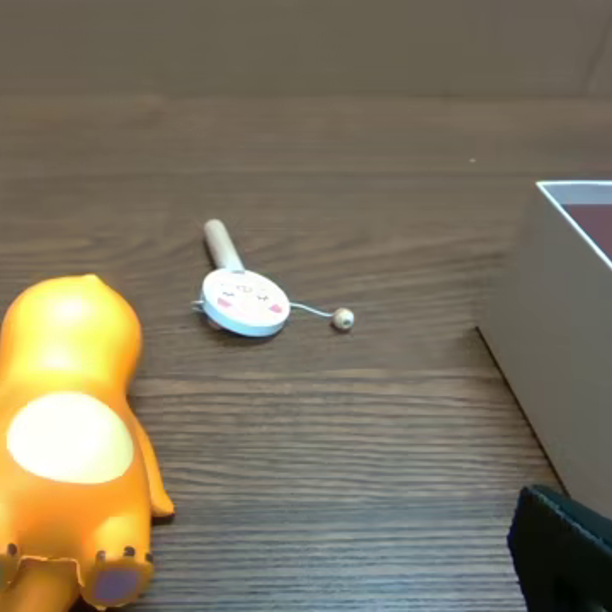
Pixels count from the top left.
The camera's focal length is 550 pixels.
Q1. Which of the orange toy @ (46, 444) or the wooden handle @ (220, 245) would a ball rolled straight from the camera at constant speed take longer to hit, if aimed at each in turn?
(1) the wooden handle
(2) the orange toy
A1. (1) the wooden handle

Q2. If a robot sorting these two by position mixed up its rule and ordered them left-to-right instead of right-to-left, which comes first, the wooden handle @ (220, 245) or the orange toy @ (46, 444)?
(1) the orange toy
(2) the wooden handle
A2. (1) the orange toy

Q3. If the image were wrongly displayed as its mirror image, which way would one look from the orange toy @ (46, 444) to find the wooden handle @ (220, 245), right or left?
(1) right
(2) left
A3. (2) left

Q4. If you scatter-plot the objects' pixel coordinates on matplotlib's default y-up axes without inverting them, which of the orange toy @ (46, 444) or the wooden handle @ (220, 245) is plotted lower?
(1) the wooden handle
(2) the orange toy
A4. (1) the wooden handle

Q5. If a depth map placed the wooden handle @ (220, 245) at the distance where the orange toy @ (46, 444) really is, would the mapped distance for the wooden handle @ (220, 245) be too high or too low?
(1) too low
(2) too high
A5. (1) too low

